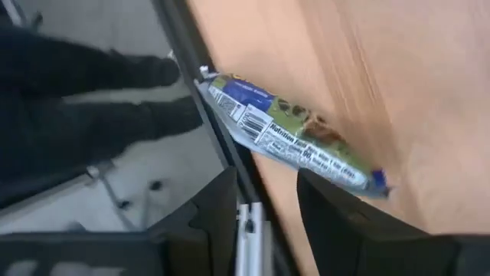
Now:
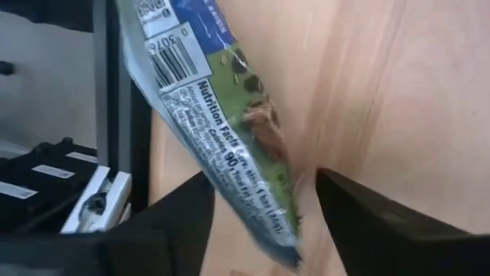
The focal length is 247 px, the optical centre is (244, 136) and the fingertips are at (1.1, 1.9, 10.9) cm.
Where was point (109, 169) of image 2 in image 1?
[247, 204]
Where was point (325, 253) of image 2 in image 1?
[405, 178]
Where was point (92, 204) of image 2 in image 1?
[246, 227]
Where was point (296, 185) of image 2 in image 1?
[353, 146]
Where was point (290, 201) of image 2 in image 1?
[351, 157]
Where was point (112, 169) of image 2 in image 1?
[248, 204]
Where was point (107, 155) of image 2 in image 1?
[243, 197]
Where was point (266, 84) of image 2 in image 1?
[305, 105]
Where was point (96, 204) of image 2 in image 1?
[248, 226]
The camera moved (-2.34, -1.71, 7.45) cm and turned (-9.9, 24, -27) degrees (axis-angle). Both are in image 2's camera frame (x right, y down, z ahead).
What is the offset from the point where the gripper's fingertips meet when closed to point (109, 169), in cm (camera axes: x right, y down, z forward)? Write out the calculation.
In image 1: (247, 204)
Lens distortion: small
Without the rotation = (247, 204) rotated by (9.9, -24, 27) degrees = (118, 134)
Shift in y = 134 - 169 = -35 px
Pixels from centre = 134 - 136 = -2 px
Depth = (focal length * move down - pixels from centre * move ahead) / shift = (247 * (-1.71) - (-2) * 7.45) / (-35) = (-422.37 - (-14.9)) / (-35) = -407.47 / (-35) = 11.6 cm
Right of the camera = (x - centre x) * depth / focal length = (109 - 244) * 11.6 / 247 = -6.3 cm
Down from the camera = (y - centre y) * depth / focal length = (169 - 136) * 11.6 / 247 = 1.5 cm
From the fingertips = (right, down, depth) - fingertips = (-6.3, 1.5, 11.6) - (1.1, 1.9, 10.9) = (-7.4, -0.4, 0.7) cm
Between the fingers? no
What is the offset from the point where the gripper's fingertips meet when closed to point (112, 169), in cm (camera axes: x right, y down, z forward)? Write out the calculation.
In image 1: (248, 204)
Lens distortion: small
Without the rotation = (248, 204) rotated by (9.9, -24, 27) degrees = (119, 134)
Shift in y = 134 - 169 = -35 px
Pixels from centre = 134 - 136 = -2 px
Depth = (focal length * move down - pixels from centre * move ahead) / shift = (247 * (-1.71) - (-2) * 7.45) / (-35) = (-422.37 - (-14.9)) / (-35) = -407.47 / (-35) = 11.6 cm
Right of the camera = (x - centre x) * depth / focal length = (112 - 244) * 11.6 / 247 = -6.2 cm
Down from the camera = (y - centre y) * depth / focal length = (169 - 136) * 11.6 / 247 = 1.5 cm
From the fingertips = (right, down, depth) - fingertips = (-6.2, 1.5, 11.6) - (1.1, 1.9, 10.9) = (-7.3, -0.4, 0.7) cm
Between the fingers? no
